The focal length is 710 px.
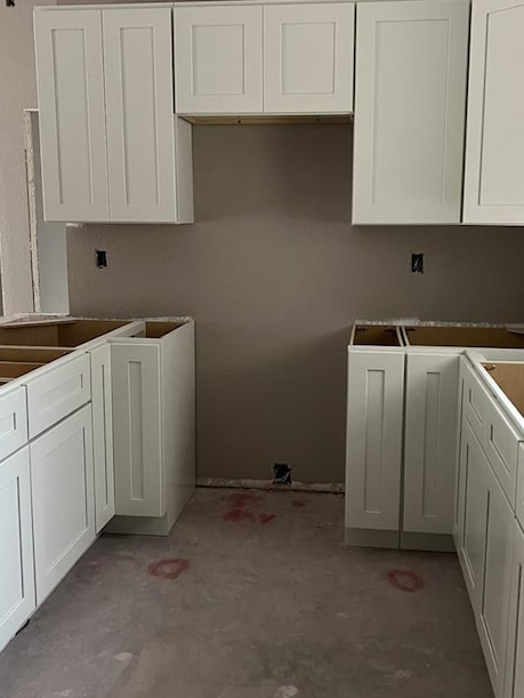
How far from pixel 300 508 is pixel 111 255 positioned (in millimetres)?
1585

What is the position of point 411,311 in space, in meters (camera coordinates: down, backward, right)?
(-0.19, -3.46, 0.74)

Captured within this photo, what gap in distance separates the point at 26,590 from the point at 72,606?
0.39 m

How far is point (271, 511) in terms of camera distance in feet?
11.4

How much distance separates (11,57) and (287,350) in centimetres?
295

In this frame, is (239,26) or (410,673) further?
(239,26)

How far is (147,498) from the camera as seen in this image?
10.5ft

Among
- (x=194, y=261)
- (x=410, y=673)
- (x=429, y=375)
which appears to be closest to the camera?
(x=410, y=673)

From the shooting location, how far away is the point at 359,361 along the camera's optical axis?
293cm

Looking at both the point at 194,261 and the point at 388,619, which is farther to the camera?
the point at 194,261

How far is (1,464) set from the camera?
2211mm

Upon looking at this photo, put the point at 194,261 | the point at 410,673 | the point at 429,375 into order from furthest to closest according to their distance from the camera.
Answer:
the point at 194,261 → the point at 429,375 → the point at 410,673

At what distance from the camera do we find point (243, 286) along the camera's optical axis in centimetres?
356

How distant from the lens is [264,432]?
367 cm

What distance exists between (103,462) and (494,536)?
5.54 ft

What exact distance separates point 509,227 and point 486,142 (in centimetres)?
65

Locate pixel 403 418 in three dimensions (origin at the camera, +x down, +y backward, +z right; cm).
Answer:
(29, -297, 60)

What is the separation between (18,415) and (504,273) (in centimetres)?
228

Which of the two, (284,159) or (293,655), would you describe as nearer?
(293,655)

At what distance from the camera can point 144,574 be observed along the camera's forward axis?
294 cm

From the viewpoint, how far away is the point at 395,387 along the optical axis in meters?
2.95

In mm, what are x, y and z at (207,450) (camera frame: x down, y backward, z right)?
(529, -3738, -284)

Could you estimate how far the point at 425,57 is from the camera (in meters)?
2.86
